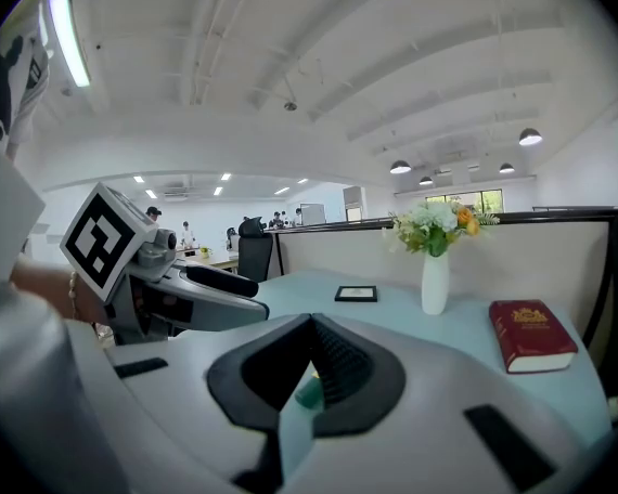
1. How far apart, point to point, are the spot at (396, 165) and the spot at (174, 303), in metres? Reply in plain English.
The real-world distance between the spot at (396, 165) and the spot at (174, 303) is approximately 4.2 metres.
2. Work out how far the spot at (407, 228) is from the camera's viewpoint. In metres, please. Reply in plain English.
Along the camera's viewing axis, the spot at (407, 228) is 0.4 metres out.
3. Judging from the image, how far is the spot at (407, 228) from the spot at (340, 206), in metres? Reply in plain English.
The direct distance between the spot at (407, 228) and the spot at (340, 206) works out to 5.2 metres.
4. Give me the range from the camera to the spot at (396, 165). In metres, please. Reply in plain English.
Measured from the camera, the spot at (396, 165) is 3.2 metres away.
